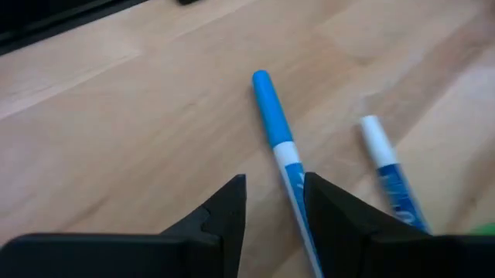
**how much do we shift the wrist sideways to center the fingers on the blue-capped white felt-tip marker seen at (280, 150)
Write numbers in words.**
three millimetres right

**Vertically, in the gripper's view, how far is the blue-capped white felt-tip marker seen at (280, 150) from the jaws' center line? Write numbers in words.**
fourteen millimetres up

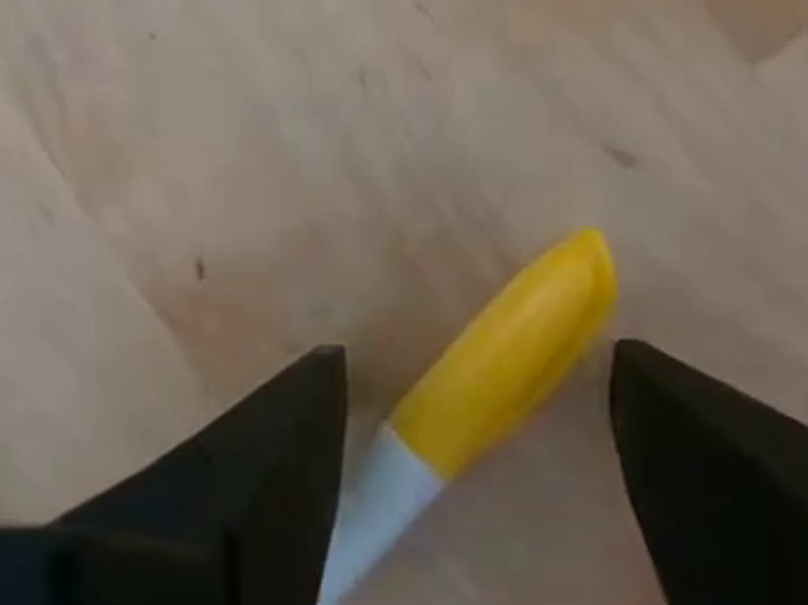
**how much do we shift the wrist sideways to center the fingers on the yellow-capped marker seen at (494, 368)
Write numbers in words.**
three millimetres right

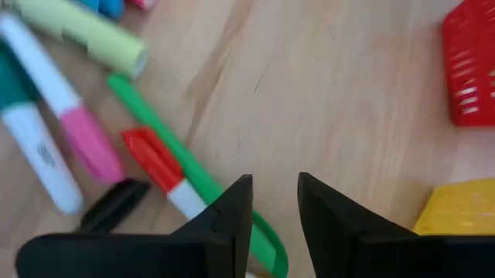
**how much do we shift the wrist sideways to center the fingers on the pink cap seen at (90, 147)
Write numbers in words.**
eighty-one millimetres left

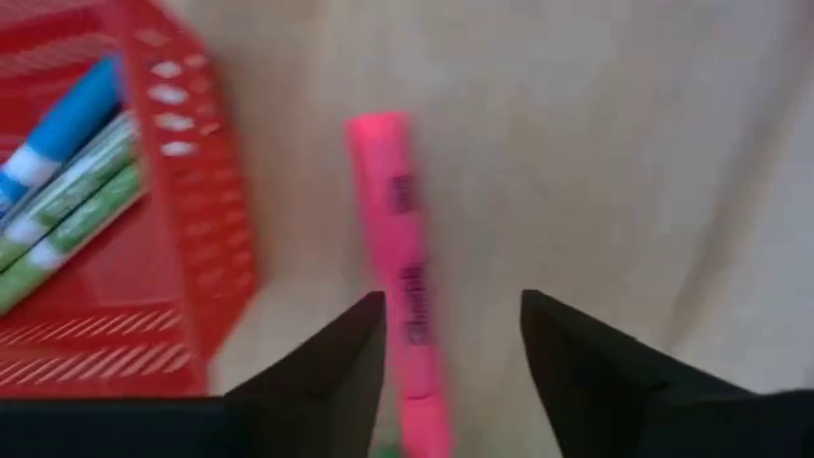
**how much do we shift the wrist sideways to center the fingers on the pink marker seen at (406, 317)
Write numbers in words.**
twelve millimetres left

